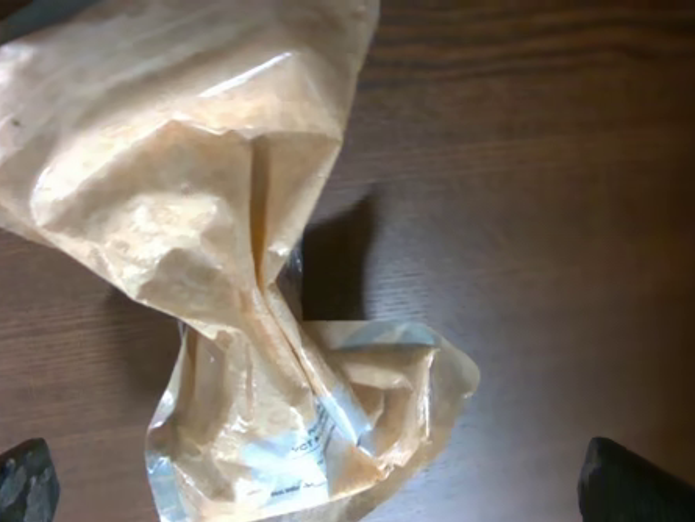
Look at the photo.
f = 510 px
The crinkled beige bag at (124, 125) — how far ahead of the fingertips along the approach axis? Use a full sentence.
Counting only the direction the gripper points, the crinkled beige bag is ahead of the jaw tips by 6.5 cm.
In which direction and by how much should the end effector translate sideways to align with the crinkled beige bag? Use a full sentence.
The side offset from the fingertips to the crinkled beige bag works out to 5.2 cm to the left.
According to the camera on the gripper, do we move up or down to point at the crinkled beige bag? Use a full sentence.
In the gripper's camera frame, the direction toward the crinkled beige bag is up.
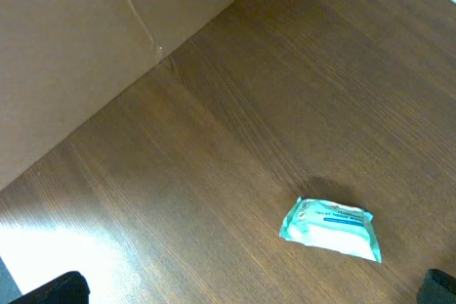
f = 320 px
The teal wipes packet — how far ahead of the fingertips along the approach axis? Use a full sentence.
Counting only the direction the gripper points, the teal wipes packet is ahead of the jaw tips by 25.4 cm.
In which direction and by how much should the end effector translate sideways to align with the teal wipes packet? Use a full sentence.
The side offset from the fingertips to the teal wipes packet works out to 7.8 cm to the right.
